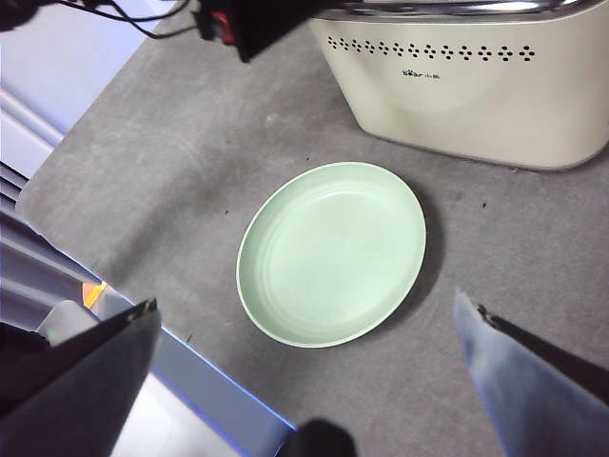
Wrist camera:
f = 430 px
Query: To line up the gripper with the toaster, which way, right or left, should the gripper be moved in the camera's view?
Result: right
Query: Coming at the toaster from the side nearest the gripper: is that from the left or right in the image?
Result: left
